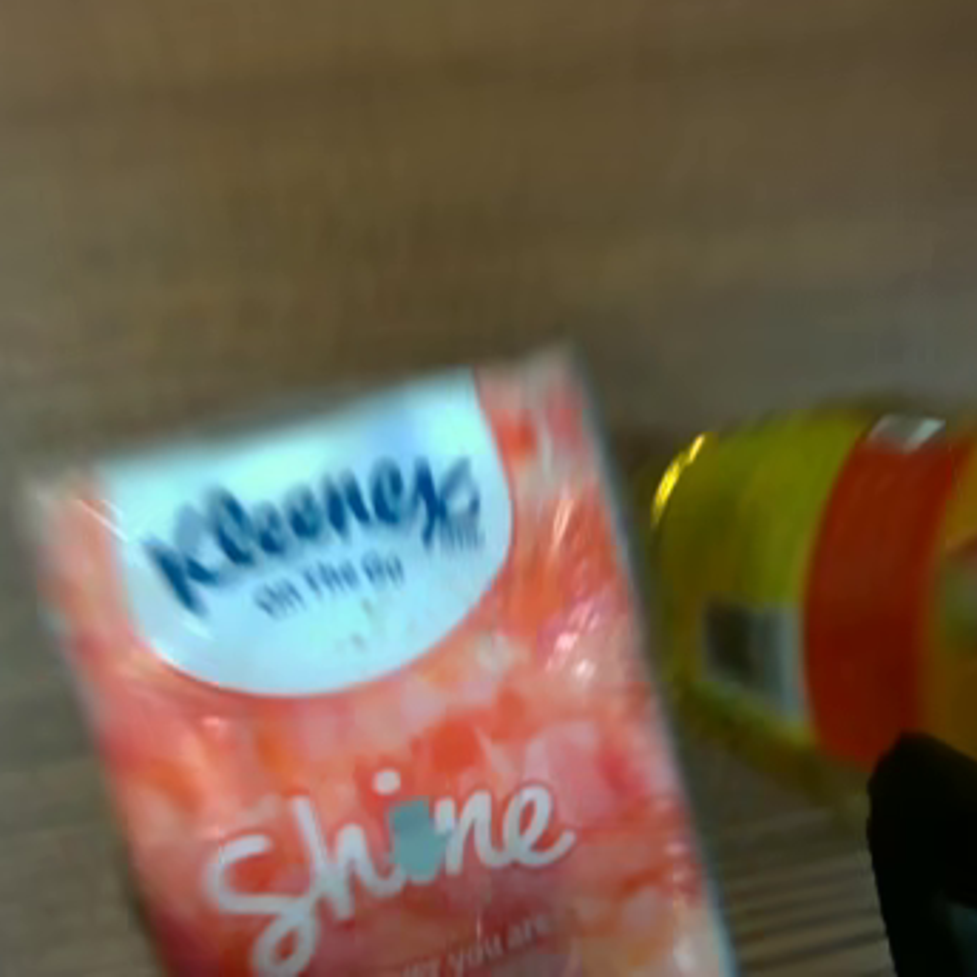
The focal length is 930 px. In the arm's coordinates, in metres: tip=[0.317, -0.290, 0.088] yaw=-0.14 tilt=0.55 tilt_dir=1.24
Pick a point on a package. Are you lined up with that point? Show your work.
Package: pixel (339, 580)
Going straight down, the gripper lands at: (394, 793)
Offset right in the image: about -0.007 m
Offset up in the image: about 0.023 m
Image right, in the arm's axes = (cos(yaw), sin(yaw)) = (cos(-0.14), sin(-0.14)) = (0.990, -0.140)
Image up, in the arm's axes = (-sin(yaw), cos(yaw)) = (0.140, 0.990)
Move = offset right * image right + offset up * image up = -0.007 * (0.990, -0.140) + 0.023 * (0.140, 0.990) = (-0.004, 0.024) m
New position = tip + move = (0.317, -0.290) + (-0.004, 0.024) = (0.313, -0.266) m
Length of the move = sqrt((-0.004)^2 + 0.024^2) = 0.024 m
Lined up (within 0.02 m)? 0.024 >= 0.02, so no
